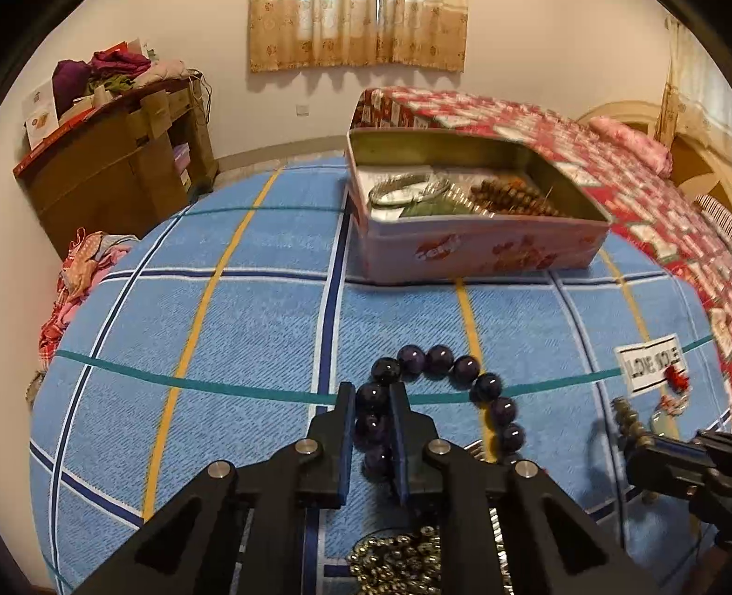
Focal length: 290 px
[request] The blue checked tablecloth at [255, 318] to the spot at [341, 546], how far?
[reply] 125 mm
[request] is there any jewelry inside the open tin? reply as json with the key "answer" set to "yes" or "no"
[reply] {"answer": "yes"}
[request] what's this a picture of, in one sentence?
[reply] it's a gripper's view of beaded jewelry and an open tin on a blue checked cloth in a bedroom.
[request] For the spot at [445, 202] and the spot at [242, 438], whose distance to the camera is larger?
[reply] The spot at [445, 202]
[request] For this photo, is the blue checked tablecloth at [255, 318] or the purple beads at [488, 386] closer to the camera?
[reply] The purple beads
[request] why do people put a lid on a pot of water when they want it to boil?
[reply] the lid keeps heat in, so the water boils faster.
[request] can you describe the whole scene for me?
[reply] a dark gripper is reaching over a surface covered in blue cloth with white, navy, yellow and green lines, where beaded jewelry and an open tin are laid out. behind it there's a bed with a red and white patterned cover, and patterned curtains hang on the walls. off to the left, a brown piece of furniture has clothes piled on top.
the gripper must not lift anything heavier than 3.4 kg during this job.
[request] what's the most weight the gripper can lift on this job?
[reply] 3.4 kg
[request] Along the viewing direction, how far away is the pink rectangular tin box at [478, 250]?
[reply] 164 mm
